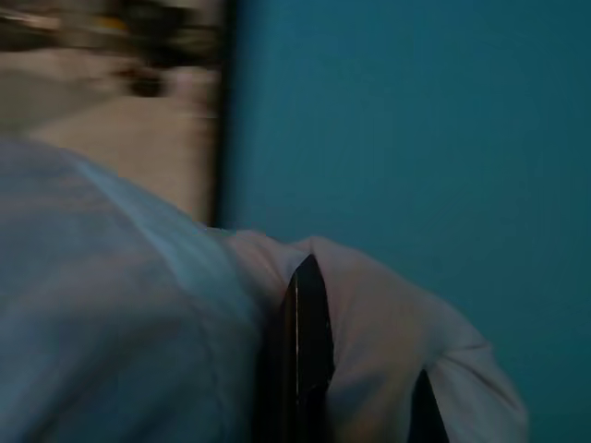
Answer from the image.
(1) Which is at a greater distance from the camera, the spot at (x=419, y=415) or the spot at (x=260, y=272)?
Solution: the spot at (x=260, y=272)
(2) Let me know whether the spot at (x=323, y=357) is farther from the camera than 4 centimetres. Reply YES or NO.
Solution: YES
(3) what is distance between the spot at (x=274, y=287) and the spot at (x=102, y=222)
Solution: 4.9 centimetres
